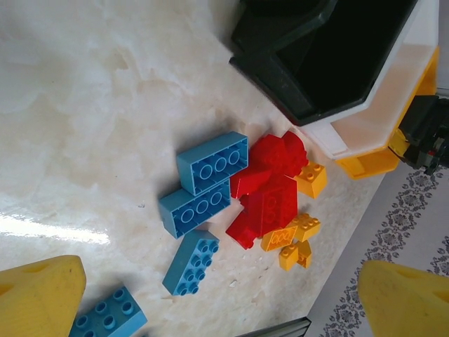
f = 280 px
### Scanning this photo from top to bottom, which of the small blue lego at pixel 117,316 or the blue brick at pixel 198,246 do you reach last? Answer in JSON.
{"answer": "the small blue lego"}

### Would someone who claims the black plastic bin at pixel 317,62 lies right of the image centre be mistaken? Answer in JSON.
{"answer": "no"}

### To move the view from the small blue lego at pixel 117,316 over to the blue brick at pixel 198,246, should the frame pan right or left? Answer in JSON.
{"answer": "right"}

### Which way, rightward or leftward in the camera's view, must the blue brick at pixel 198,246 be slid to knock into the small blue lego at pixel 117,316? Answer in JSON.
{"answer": "leftward"}

